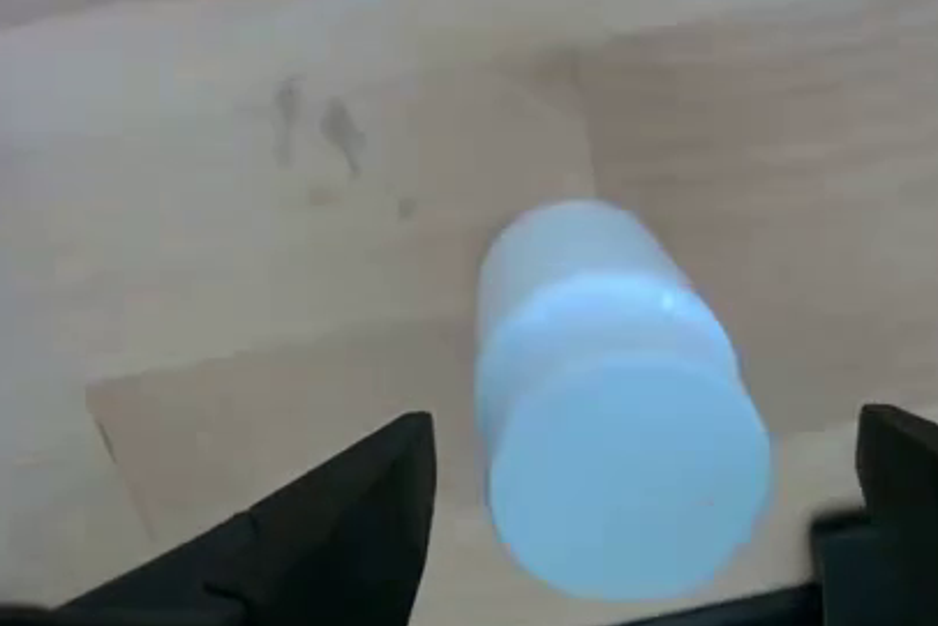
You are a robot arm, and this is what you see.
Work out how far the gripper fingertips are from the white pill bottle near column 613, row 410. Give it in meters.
0.022 meters
